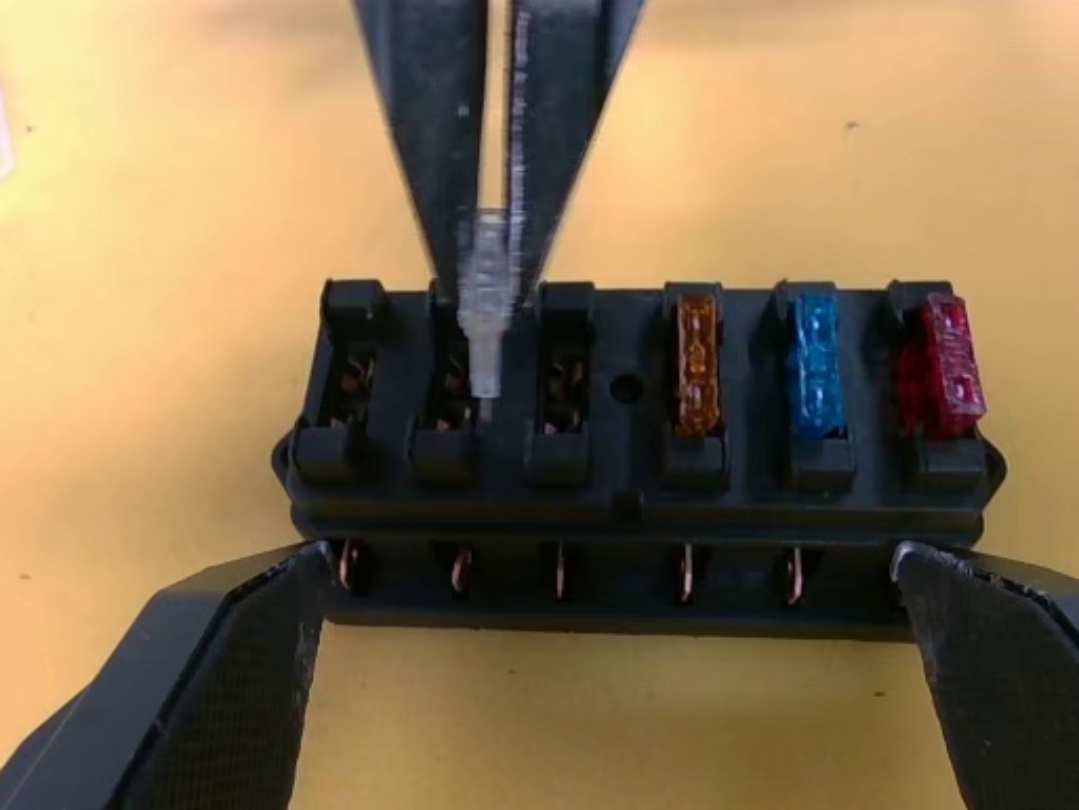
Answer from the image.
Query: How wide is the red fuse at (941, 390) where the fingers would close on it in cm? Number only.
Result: 1.1
